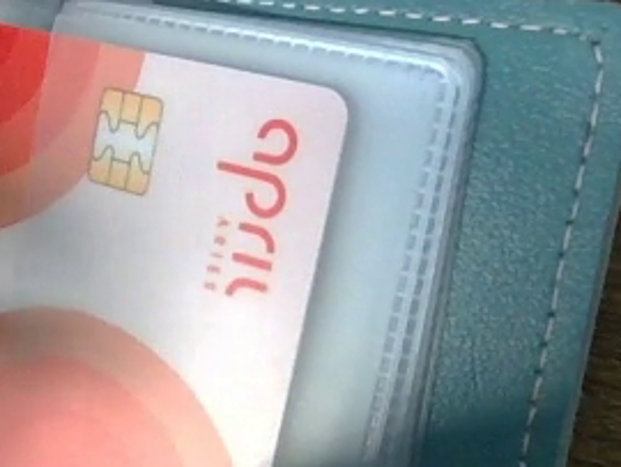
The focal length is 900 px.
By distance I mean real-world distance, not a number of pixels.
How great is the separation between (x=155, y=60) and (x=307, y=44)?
0.018 metres

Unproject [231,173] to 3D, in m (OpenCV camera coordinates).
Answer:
(-0.009, -0.006, 0.097)

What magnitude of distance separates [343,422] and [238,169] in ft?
0.095

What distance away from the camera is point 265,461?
0.097m

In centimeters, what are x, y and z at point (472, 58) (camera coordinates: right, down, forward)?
(1.6, -1.7, 8.8)

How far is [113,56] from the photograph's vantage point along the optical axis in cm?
10.3

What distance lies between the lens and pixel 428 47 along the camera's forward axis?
0.089m

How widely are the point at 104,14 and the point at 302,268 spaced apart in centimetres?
3.9

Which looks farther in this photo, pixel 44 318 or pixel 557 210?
pixel 44 318

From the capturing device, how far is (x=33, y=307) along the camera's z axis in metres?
0.109

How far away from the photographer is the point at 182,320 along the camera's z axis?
100mm

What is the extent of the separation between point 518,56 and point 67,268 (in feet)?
0.187

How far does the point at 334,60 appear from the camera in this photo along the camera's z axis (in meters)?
0.093

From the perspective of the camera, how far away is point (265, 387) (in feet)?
0.318

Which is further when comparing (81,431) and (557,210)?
(81,431)

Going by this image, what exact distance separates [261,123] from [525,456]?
0.142 feet

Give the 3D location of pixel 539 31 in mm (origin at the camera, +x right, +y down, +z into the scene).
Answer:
(22, -19, 87)

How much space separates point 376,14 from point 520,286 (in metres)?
0.032

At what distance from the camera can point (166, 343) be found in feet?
0.332

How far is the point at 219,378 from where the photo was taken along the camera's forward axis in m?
0.099
